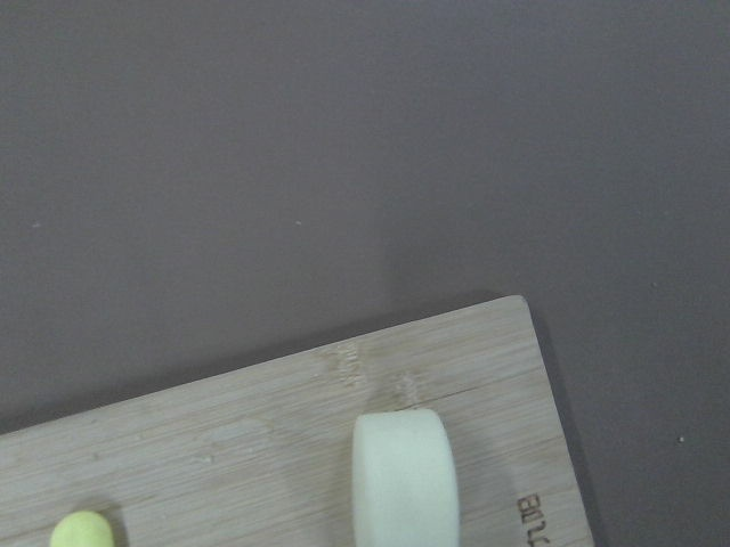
Query: What's the camera's distance to the spot at pixel (521, 76)?
Result: 268mm
Query: Of the spot at pixel (676, 63) and the spot at pixel (270, 361), which one is farther from the camera?
Result: The spot at pixel (676, 63)
Query: Give the depth of the spot at pixel (632, 238) relative to the camera.
Result: 267mm
Query: Checking: how far is the spot at pixel (314, 73) from my camera right now?
Result: 256mm
Query: Could you estimate how far the spot at pixel (590, 396) is from the camera?
Result: 256mm
